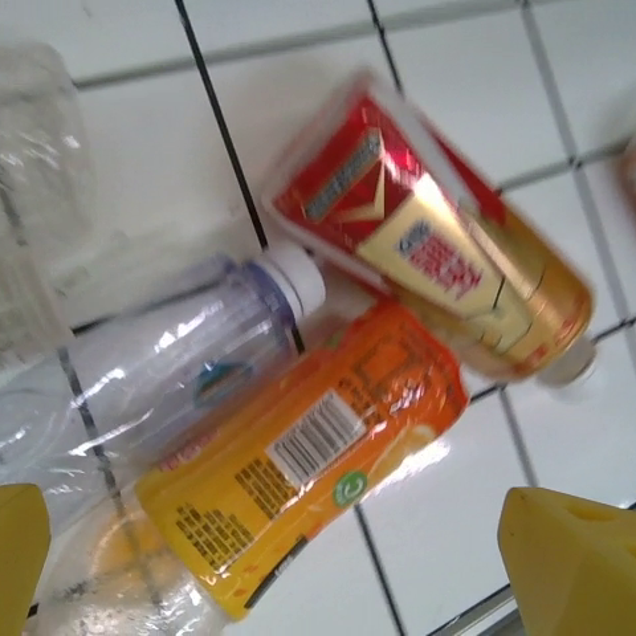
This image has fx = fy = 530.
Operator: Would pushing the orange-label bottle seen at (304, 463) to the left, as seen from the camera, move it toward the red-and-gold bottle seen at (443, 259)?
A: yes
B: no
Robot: B
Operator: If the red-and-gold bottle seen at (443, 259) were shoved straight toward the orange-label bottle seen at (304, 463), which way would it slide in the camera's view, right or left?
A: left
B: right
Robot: A
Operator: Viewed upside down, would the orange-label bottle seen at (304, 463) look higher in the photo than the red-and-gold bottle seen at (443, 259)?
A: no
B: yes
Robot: B
